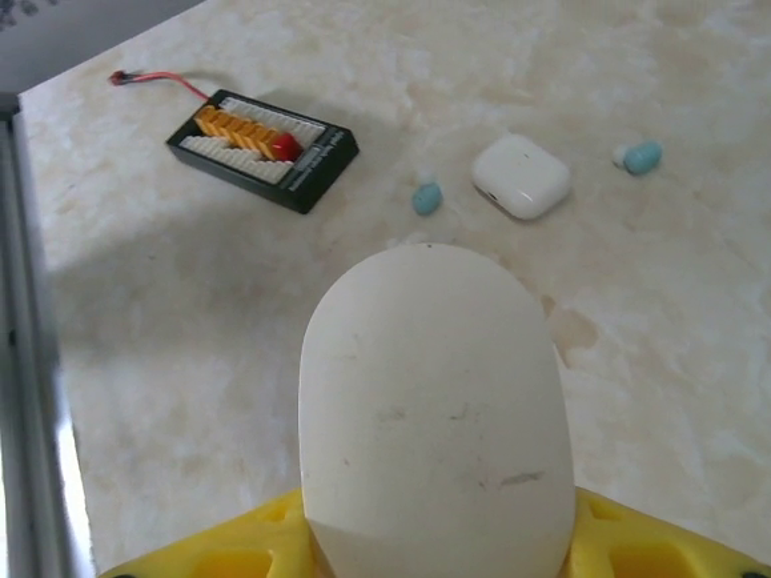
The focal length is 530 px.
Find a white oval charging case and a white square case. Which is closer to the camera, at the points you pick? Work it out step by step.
White oval charging case: at (433, 424), depth ~ 7.5 cm
White square case: at (521, 175), depth ~ 31.4 cm
Comparison: 7.5 < 31.4
Closer: white oval charging case
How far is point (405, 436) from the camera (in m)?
0.075
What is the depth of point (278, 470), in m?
0.275
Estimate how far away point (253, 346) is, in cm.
31.6
